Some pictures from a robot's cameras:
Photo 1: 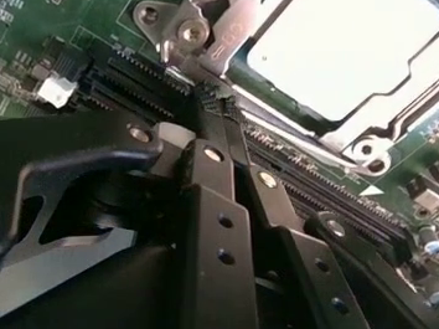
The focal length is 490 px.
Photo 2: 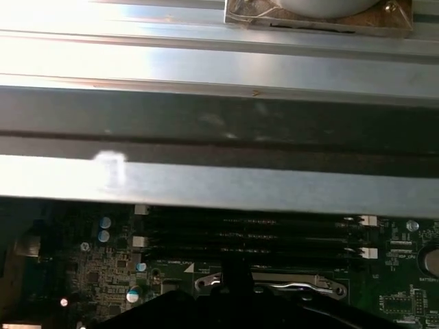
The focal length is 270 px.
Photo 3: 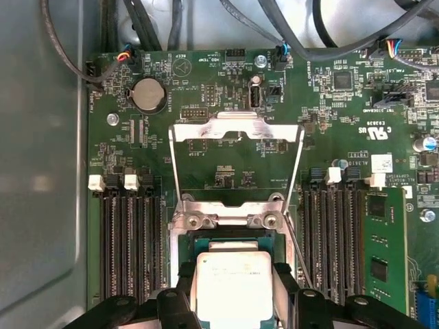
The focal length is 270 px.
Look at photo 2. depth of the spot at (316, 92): 228 millimeters
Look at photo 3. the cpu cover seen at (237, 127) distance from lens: 123 millimeters
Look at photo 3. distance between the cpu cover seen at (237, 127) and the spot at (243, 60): 70 millimeters
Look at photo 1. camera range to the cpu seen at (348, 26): 137 millimeters
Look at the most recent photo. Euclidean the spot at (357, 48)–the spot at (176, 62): 112 millimeters
